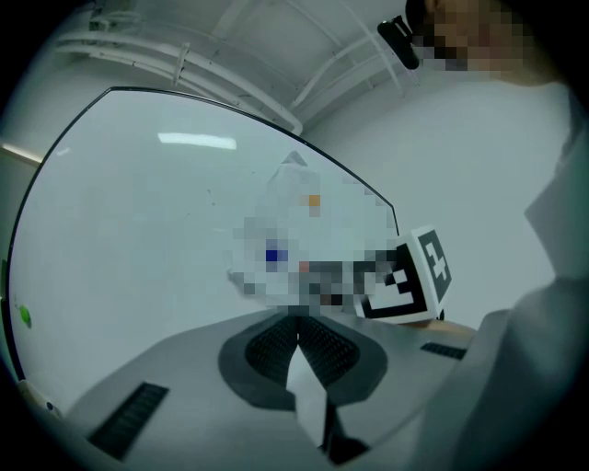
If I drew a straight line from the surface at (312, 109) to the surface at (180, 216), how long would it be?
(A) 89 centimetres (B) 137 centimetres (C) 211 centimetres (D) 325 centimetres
(C) 211 centimetres
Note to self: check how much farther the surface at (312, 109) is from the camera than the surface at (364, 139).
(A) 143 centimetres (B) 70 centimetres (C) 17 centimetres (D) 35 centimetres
(D) 35 centimetres
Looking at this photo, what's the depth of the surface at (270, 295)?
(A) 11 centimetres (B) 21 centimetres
(B) 21 centimetres
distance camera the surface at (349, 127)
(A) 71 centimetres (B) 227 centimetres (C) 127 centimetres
(C) 127 centimetres
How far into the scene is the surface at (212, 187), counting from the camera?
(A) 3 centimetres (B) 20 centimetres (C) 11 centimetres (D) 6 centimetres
(B) 20 centimetres
